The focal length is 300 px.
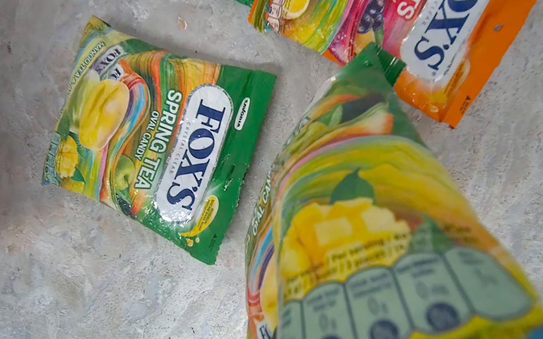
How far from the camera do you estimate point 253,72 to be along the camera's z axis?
226mm

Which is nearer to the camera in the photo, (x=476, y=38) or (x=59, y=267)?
(x=476, y=38)

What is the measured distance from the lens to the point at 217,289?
23.6 centimetres

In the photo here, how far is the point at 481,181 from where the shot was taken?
0.636ft

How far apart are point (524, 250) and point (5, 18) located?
474 mm

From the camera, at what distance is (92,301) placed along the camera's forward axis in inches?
10.38

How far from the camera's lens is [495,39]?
181 millimetres

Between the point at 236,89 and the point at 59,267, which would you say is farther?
the point at 59,267

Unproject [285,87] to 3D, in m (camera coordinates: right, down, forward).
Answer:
(0.011, -0.060, 0.235)

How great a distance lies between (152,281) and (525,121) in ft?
0.977

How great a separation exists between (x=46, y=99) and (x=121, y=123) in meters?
0.114

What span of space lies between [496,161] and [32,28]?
0.407 metres

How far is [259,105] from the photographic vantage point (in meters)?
0.225

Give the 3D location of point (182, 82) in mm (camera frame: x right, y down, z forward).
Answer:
(-64, -59, 224)

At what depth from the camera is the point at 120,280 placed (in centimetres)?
25.8

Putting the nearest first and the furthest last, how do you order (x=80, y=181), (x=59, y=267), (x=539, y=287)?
1. (x=539, y=287)
2. (x=80, y=181)
3. (x=59, y=267)

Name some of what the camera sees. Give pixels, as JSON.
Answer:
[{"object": "green packet", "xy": [367, 229]}]

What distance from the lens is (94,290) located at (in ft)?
0.865
